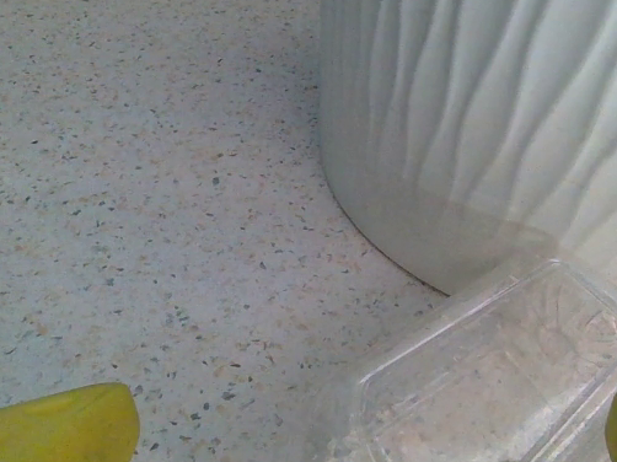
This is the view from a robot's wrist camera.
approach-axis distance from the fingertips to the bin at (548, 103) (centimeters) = 6.2
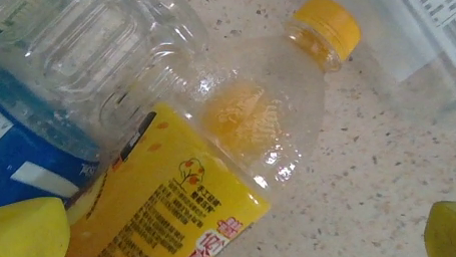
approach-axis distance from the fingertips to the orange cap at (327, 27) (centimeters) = 8.7
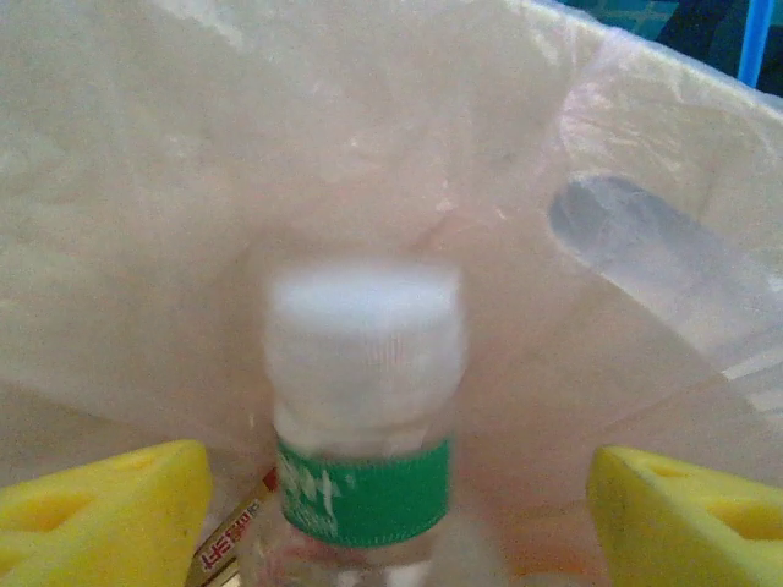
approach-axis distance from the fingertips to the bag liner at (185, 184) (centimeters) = 4.7
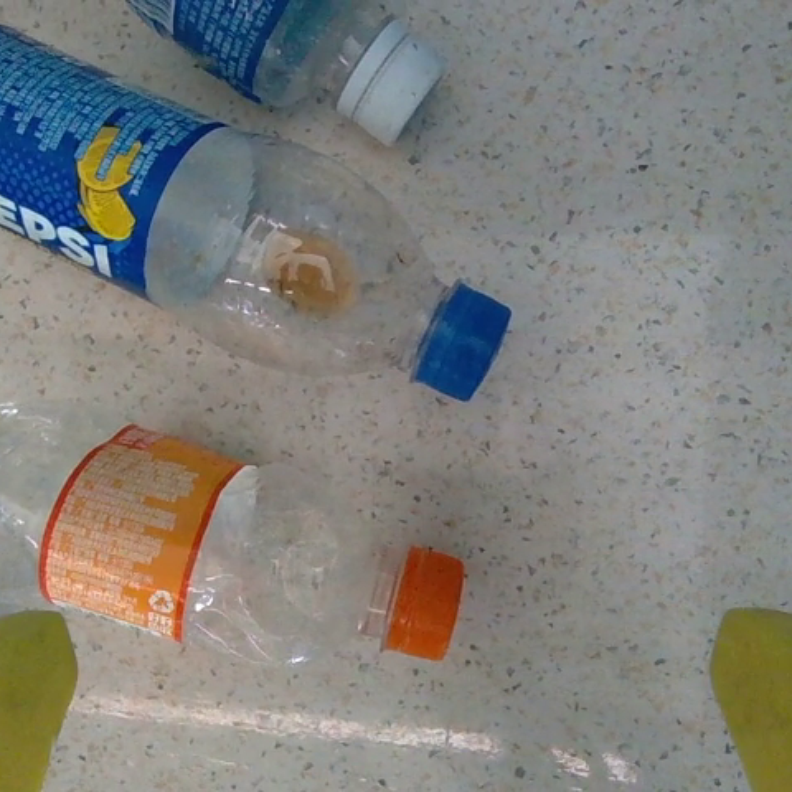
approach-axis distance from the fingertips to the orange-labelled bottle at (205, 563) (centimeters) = 6.3
